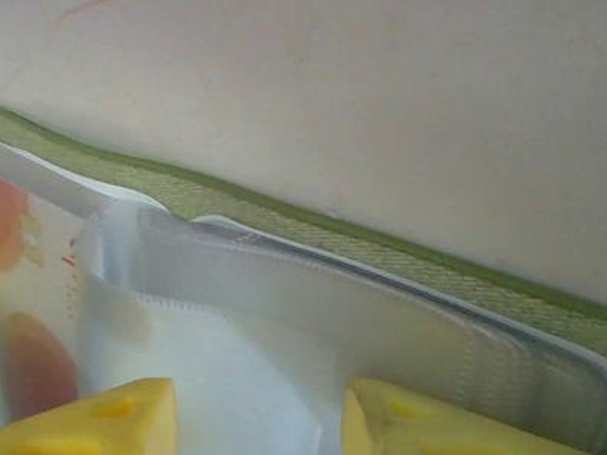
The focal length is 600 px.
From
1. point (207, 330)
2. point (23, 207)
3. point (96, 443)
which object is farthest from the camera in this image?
point (23, 207)

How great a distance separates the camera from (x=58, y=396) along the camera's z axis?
151 millimetres

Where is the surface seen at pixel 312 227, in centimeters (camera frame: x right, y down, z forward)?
(0.1, 0.0, 9.5)

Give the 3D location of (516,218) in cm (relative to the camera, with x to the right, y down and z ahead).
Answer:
(2.7, -0.1, 7.8)

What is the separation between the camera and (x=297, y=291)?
9.9 centimetres

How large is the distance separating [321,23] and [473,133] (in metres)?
0.026

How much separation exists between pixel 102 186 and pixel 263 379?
50 mm

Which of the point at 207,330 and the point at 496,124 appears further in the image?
the point at 207,330

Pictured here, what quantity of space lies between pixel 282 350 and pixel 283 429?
0.016 m

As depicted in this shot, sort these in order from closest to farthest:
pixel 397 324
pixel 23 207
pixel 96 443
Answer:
1. pixel 96 443
2. pixel 397 324
3. pixel 23 207

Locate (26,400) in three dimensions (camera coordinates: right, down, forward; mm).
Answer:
(-78, 49, 165)

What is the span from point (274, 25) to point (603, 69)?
0.146 ft

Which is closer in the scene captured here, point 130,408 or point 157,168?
point 130,408

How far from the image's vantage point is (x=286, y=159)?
9.5cm

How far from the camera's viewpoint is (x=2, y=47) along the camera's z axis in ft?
0.424

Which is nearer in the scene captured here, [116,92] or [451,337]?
[451,337]

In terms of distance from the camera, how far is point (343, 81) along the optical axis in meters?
0.085

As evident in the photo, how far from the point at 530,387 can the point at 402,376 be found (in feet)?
0.061

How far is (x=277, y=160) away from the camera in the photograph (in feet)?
0.315

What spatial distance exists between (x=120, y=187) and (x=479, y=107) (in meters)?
0.072

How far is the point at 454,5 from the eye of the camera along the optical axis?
74 millimetres

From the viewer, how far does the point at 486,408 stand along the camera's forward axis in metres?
0.088

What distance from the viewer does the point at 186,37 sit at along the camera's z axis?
98 millimetres
